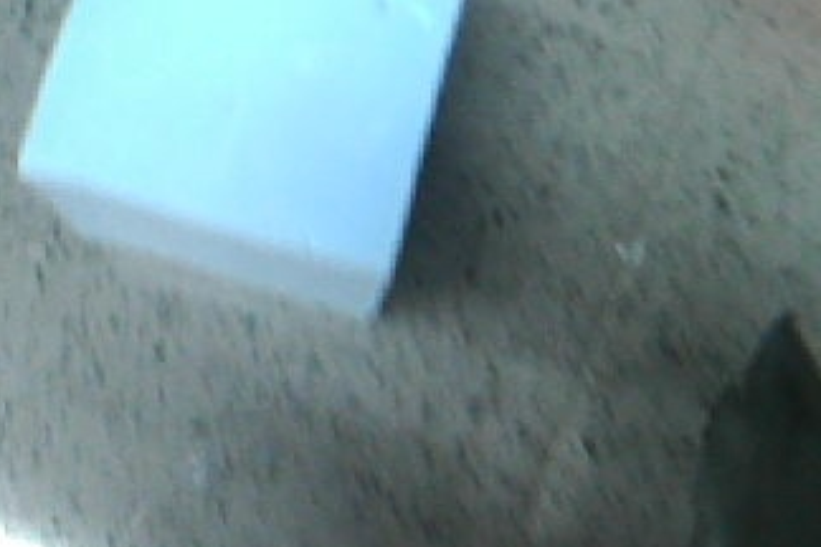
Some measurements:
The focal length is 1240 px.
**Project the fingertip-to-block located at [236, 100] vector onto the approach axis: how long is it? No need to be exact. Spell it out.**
Nine centimetres

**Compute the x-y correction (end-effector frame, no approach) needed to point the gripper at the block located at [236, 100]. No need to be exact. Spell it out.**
Left: one centimetre and up: one centimetre

